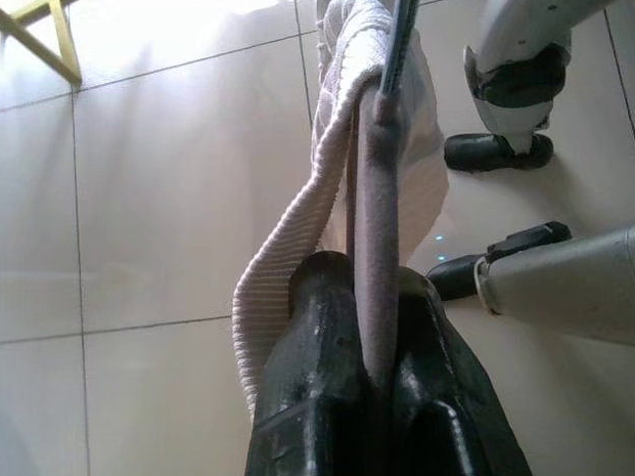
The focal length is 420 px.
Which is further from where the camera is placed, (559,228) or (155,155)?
(155,155)

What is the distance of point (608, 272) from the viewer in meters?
0.237

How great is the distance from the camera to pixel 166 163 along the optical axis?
881 millimetres

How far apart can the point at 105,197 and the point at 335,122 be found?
954 mm

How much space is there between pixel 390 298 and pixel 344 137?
35 mm

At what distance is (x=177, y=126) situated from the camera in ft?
2.893

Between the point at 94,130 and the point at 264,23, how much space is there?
451mm

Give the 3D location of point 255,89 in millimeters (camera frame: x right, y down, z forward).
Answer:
(-129, -306, 850)

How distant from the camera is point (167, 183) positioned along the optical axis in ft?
2.875

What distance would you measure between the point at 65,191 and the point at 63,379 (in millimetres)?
413

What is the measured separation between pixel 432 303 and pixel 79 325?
1.002m

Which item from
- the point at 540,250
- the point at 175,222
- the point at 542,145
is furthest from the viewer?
the point at 175,222

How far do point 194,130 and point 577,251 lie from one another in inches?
30.63

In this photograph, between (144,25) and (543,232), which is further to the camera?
(144,25)

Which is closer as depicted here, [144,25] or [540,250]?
[540,250]

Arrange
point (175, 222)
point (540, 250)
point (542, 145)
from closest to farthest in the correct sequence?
1. point (540, 250)
2. point (542, 145)
3. point (175, 222)

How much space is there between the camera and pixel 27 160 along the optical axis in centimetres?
96.8

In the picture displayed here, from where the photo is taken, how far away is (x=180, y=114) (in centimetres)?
88.3

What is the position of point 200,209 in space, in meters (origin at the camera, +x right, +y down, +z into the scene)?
(-0.241, -0.059, 0.855)

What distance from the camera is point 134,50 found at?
3.041 ft

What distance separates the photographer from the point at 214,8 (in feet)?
2.921

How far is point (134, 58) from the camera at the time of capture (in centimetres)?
92.5

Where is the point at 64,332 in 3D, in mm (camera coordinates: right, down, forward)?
(-553, 206, 901)
